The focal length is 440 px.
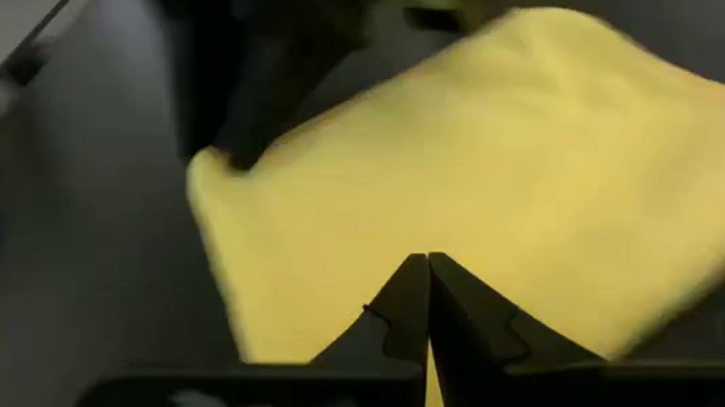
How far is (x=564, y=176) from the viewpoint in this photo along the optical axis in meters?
0.166

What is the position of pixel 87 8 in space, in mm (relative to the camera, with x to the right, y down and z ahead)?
(-220, -156, 359)

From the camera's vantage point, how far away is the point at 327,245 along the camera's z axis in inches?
6.53

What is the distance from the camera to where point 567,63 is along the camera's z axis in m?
0.196

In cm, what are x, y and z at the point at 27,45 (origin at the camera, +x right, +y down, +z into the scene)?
(-24.7, -11.7, 33.4)

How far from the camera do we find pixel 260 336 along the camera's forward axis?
0.149m

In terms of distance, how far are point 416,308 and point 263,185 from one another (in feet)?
0.409

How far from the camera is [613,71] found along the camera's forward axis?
0.630 feet

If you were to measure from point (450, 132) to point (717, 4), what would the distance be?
177 mm

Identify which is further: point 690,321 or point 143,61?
point 143,61

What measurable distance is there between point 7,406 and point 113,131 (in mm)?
141

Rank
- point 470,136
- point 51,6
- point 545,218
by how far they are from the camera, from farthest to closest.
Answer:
point 51,6 > point 470,136 > point 545,218

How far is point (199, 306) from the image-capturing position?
6.55 inches

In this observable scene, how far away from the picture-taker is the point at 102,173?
0.224 m

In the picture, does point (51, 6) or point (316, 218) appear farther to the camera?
point (51, 6)

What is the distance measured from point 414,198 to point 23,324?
0.159 m

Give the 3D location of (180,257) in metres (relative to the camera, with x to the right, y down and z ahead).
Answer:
(-0.073, 0.022, 0.182)

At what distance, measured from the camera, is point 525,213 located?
16.0 centimetres

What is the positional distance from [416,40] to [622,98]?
114 mm

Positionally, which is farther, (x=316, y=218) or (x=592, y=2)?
(x=592, y=2)

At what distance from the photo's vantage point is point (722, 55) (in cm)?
20.2

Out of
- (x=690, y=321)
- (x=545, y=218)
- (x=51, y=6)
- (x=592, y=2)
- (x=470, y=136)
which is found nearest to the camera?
(x=690, y=321)

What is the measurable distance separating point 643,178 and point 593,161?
19 mm
